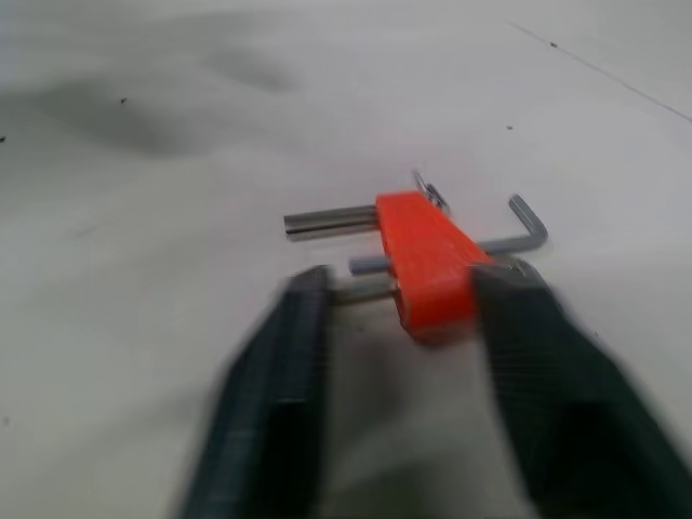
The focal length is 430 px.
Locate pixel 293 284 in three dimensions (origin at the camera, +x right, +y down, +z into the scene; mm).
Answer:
(-11, 6, 96)

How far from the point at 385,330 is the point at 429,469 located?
0.032 metres

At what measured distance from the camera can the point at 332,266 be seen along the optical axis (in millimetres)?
109

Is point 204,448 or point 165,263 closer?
point 204,448

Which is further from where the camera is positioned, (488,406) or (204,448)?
(488,406)

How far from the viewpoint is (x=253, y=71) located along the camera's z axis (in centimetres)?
18.3

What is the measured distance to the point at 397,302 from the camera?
10.1 cm

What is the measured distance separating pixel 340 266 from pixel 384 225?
0.057 feet

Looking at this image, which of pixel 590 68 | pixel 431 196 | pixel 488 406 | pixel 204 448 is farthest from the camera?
pixel 590 68

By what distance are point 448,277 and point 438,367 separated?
0.021 m

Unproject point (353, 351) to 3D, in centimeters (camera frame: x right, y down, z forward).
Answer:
(0.3, 2.0, 9.5)

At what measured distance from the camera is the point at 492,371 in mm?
84

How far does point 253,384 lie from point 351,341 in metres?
0.034

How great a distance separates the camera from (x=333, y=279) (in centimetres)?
10.6

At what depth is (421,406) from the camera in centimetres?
8.6

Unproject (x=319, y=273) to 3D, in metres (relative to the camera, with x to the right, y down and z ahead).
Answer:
(-0.005, 0.003, 0.101)

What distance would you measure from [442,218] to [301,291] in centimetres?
4.9

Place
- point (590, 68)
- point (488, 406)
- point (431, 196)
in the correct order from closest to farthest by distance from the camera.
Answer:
point (488, 406), point (431, 196), point (590, 68)

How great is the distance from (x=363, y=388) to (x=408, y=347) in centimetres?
1.5

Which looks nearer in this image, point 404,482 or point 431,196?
point 404,482

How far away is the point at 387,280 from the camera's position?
10.6 cm

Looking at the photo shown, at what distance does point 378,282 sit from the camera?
10.6cm

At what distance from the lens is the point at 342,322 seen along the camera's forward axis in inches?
3.92
